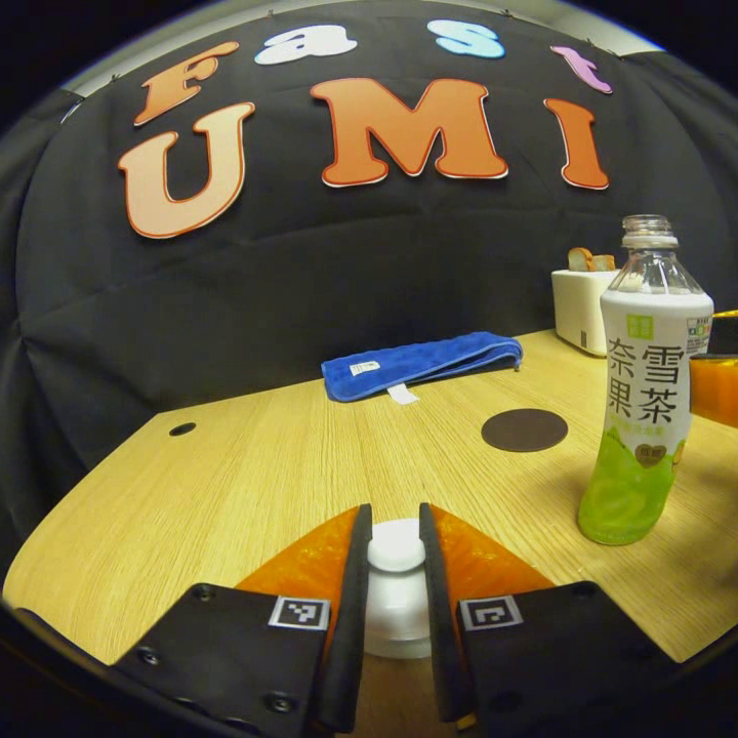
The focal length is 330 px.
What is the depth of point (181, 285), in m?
0.539
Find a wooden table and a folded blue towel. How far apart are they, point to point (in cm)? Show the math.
Wooden table: pixel (246, 482), depth: about 33.2 cm
Folded blue towel: pixel (418, 362), depth: about 59.0 cm
Difference across the image: about 27.3 cm
Depth difference = 59.0 - 33.2 = 25.8 cm
Distance = sqrt(difference across the image^2 + depth difference^2) = sqrt(27.3^2 + 25.8^2) = 37.6 cm
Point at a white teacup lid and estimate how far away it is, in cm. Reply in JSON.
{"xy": [396, 605], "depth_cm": 8.2}
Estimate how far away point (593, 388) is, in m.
0.396
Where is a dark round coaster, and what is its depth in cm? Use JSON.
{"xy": [524, 429], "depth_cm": 34.2}
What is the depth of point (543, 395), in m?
0.416
